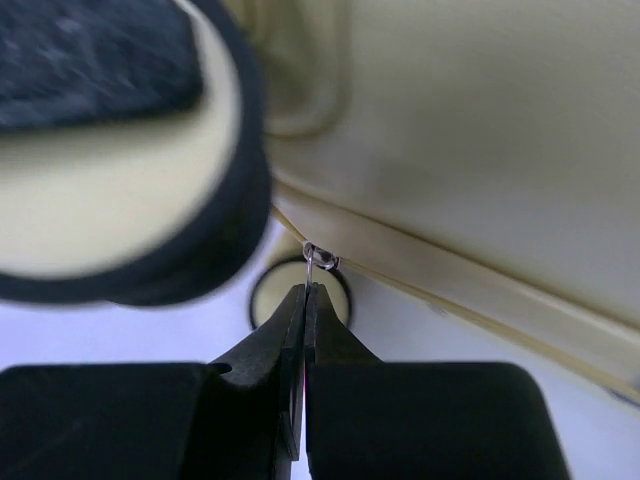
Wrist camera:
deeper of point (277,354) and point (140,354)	point (140,354)
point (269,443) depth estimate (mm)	57
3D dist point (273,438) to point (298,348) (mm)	31
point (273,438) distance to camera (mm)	57
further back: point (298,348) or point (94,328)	point (94,328)
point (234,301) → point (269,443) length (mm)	195
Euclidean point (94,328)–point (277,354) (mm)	222
